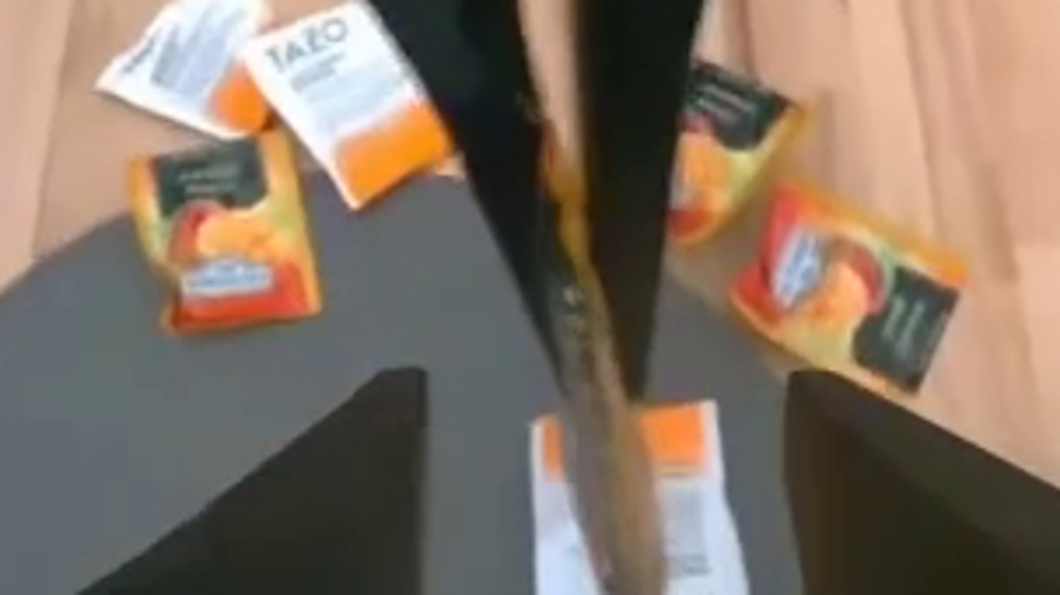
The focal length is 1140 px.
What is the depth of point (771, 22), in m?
0.452
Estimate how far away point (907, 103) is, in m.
0.434
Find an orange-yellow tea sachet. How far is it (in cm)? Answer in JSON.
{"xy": [222, 222], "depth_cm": 42.7}
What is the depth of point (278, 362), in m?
0.412
